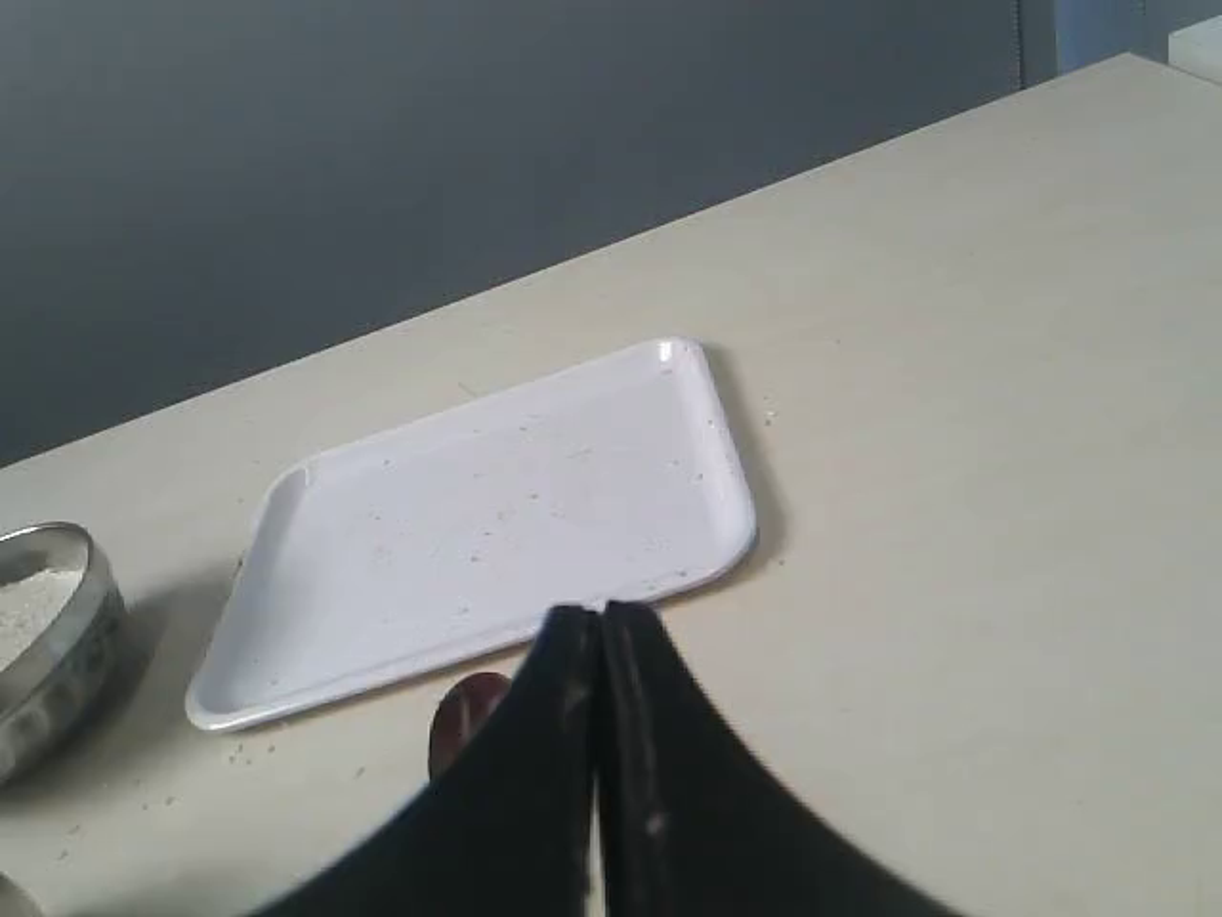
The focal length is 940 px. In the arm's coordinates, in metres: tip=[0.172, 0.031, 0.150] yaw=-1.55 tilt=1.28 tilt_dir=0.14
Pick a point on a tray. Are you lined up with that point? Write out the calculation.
Tray: at (499, 526)
Spot straight below the gripper: below the picture
Error right in the picture ≈ -0.122 m
Error up in the picture ≈ 0.242 m
Picture right, in the arm's axes = (cos(yaw), sin(yaw)) = (cos(-1.55), sin(-1.55)) = (0.021, -1.000)
Picture up, in the arm's axes = (-sin(yaw), cos(yaw)) = (1.000, 0.021)
Move = error right × picture right + error up × picture up = -0.122 × (0.021, -1.000) + 0.242 × (1.000, 0.021) = (0.239, 0.127) m
Target = tip + move = (0.172, 0.031) + (0.239, 0.127) = (0.411, 0.158) m
Distance to move = √(0.239² + 0.127²) = 0.271 m
Lined up (within 0.02 m)? 0.271 ≥ 0.02, so no
